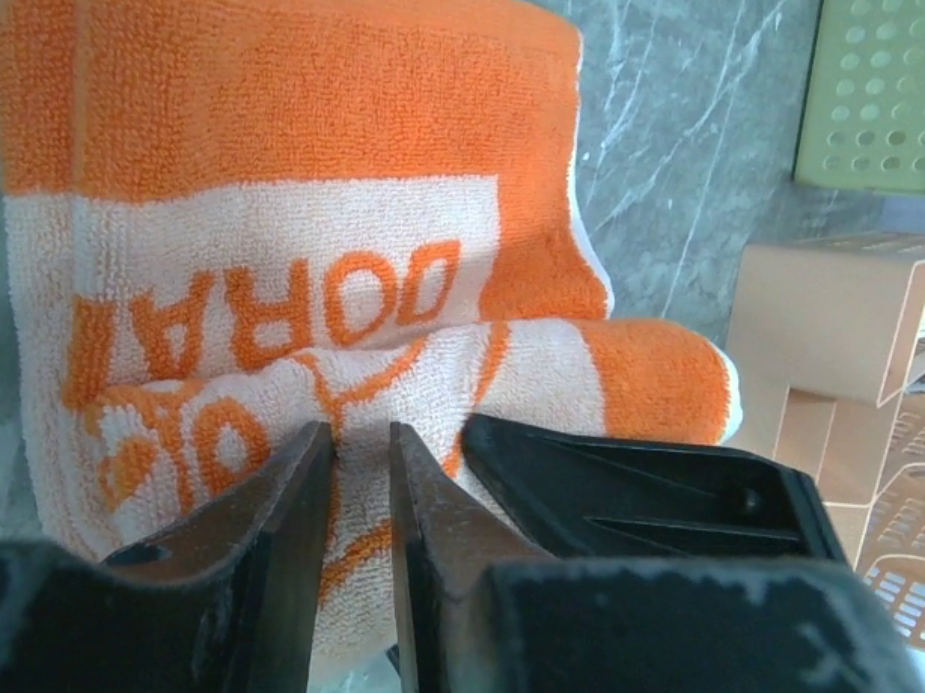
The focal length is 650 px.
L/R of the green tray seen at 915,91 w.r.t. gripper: Right.
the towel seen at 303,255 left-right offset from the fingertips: Left by 15 millimeters.
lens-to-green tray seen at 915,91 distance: 377 millimeters.
